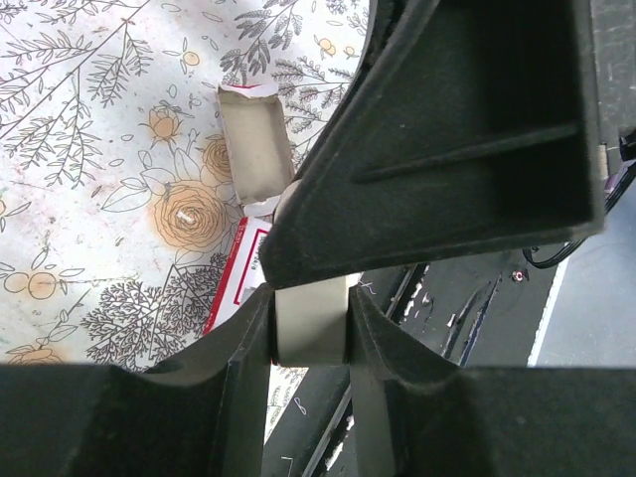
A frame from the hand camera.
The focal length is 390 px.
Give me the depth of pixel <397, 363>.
7.6 cm

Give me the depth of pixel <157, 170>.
21.3 cm

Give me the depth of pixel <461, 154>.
8.6 cm

